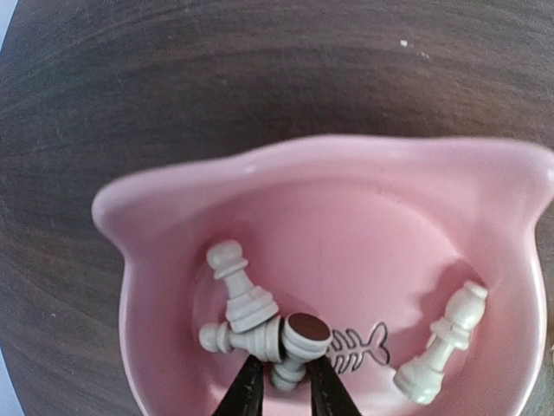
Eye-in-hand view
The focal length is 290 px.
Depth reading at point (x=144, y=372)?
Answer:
About 76 mm
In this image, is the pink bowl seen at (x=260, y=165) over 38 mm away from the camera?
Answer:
Yes
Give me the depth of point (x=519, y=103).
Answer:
About 86 mm
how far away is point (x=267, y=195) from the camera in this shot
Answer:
About 89 mm
